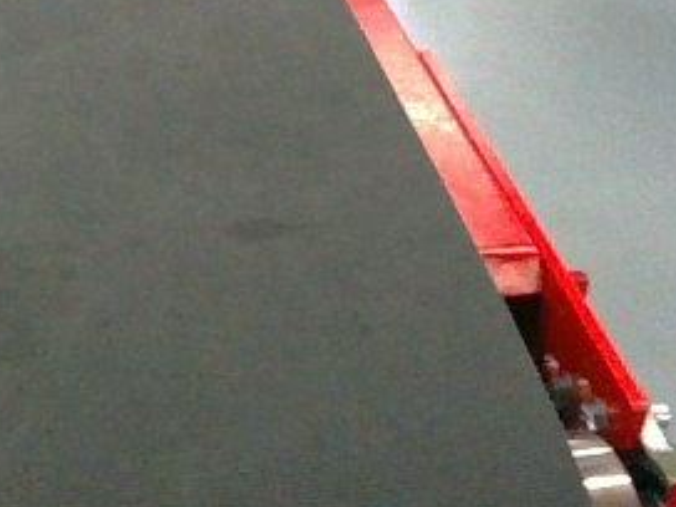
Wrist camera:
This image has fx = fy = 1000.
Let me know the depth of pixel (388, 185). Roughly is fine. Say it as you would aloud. Fifty-three centimetres
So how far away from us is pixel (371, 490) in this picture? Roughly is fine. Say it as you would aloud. Thirty-seven centimetres
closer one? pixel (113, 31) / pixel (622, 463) Pixel (622, 463)
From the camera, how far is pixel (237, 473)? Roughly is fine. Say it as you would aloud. Thirty-seven centimetres
